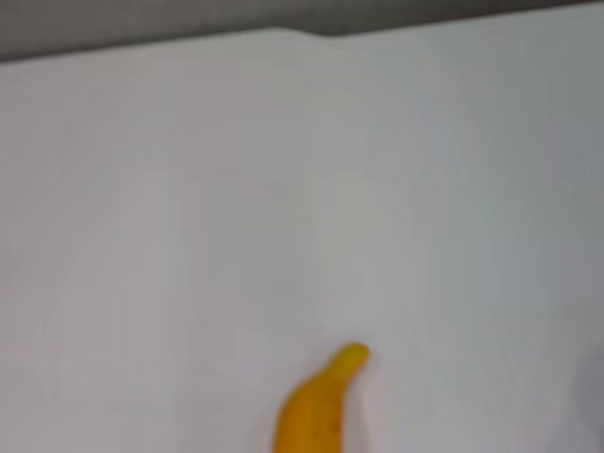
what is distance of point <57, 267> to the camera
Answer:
390 millimeters.
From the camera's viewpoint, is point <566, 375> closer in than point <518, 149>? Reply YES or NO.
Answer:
YES.
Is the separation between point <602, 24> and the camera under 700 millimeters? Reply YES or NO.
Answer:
YES.
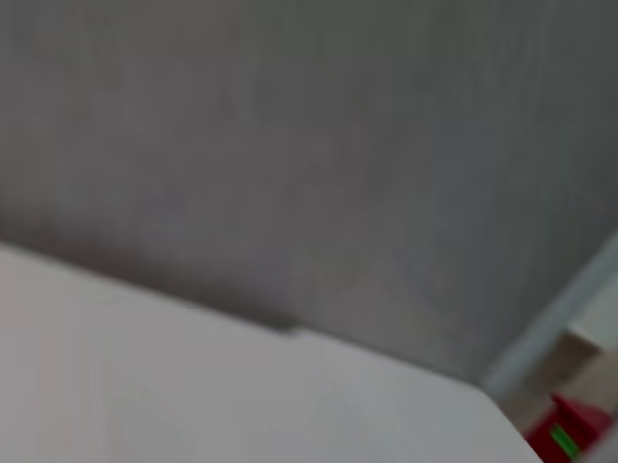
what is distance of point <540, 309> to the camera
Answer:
771 millimeters.
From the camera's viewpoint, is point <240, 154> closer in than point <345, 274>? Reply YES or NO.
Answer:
YES.
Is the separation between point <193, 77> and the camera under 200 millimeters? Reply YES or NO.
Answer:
NO.
